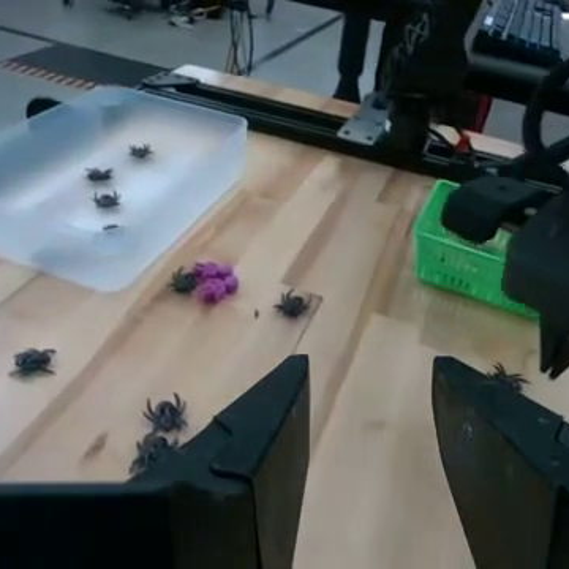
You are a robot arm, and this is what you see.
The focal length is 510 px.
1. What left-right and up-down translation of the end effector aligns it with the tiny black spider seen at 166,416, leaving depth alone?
Left: 11.6 centimetres and down: 13.8 centimetres.
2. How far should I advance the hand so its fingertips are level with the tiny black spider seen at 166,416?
19.0 centimetres.
